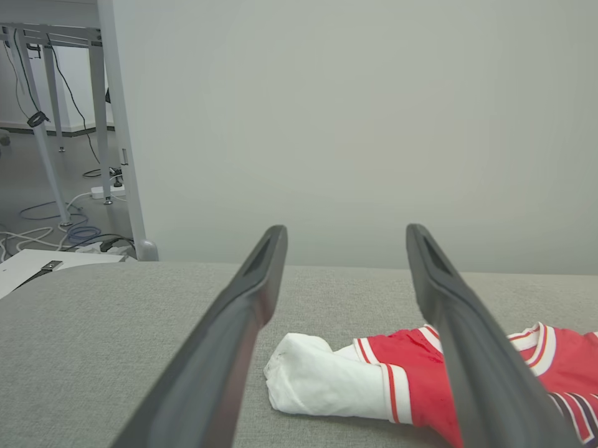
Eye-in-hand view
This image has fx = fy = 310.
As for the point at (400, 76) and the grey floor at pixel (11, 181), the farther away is the grey floor at pixel (11, 181).
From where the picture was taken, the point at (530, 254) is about 66.6 centimeters away.
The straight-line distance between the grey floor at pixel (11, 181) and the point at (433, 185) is 218.3 centimeters.
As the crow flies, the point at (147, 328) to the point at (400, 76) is 55.1 centimeters.
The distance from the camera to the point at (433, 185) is 61.8 centimeters.
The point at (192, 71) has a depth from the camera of 57.2 centimeters.
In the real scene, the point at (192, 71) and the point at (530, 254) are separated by 83.4 centimeters, point to point.
